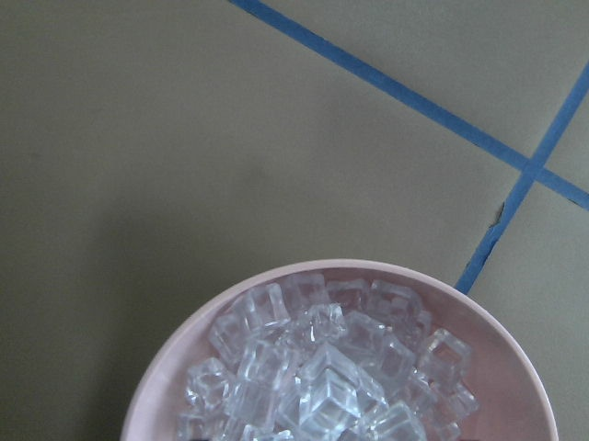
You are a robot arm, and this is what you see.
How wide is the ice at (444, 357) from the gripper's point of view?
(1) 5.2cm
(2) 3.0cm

(2)

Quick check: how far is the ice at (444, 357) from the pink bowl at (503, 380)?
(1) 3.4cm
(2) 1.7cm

(1)

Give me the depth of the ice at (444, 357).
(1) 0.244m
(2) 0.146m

(1)

